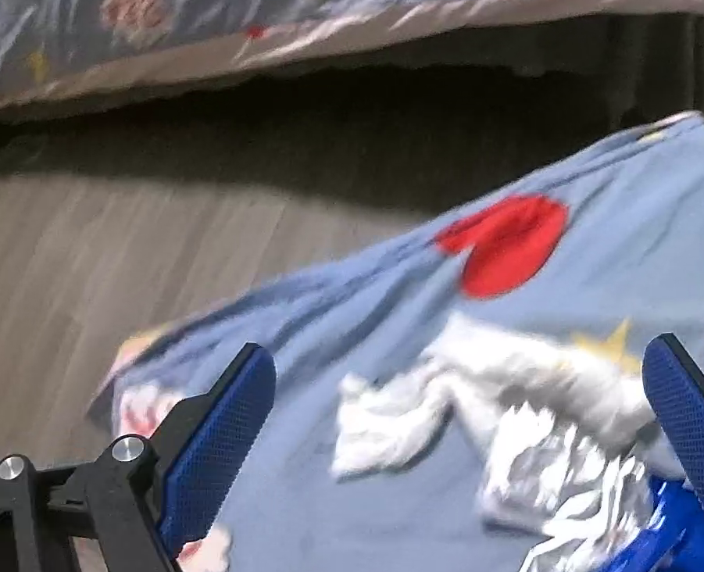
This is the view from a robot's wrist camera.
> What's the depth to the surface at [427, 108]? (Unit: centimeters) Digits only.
73.7
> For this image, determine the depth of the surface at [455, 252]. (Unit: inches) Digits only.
11.5
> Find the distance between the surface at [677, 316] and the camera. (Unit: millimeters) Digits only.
238
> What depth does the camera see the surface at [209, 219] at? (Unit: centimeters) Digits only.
73.1
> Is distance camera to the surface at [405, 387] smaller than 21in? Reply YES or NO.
YES
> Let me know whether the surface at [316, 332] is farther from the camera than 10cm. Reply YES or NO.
YES
